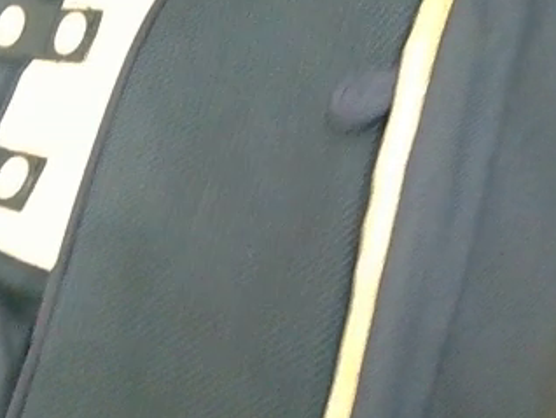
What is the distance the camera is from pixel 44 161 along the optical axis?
256 millimetres

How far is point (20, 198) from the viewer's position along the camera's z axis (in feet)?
0.84

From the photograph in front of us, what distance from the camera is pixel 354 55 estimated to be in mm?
199

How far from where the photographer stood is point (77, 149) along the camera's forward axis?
24.9 cm

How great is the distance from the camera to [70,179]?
24.8 cm
